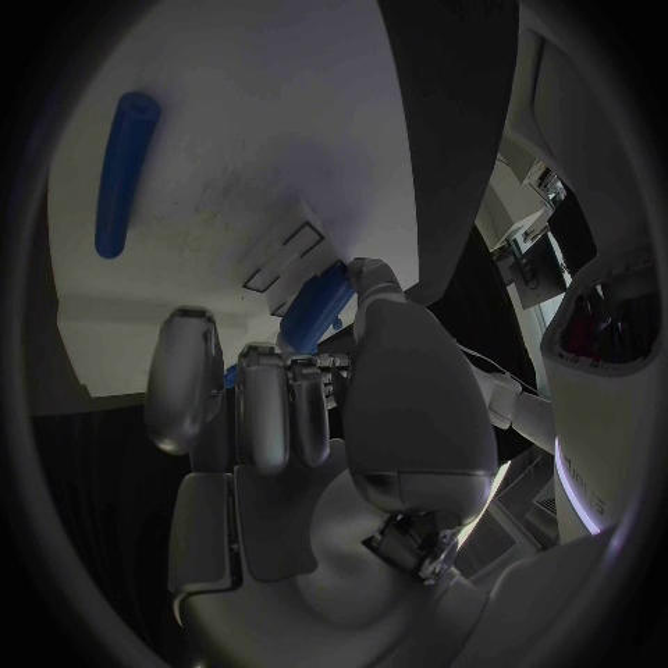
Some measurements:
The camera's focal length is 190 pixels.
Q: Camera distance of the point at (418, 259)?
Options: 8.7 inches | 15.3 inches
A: 8.7 inches
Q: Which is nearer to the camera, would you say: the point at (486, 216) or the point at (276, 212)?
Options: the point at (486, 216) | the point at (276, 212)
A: the point at (276, 212)
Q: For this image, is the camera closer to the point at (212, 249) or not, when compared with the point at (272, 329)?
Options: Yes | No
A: Yes
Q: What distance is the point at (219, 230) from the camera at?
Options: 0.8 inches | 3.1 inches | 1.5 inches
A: 3.1 inches
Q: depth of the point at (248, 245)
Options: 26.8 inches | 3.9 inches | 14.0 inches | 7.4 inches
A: 3.9 inches
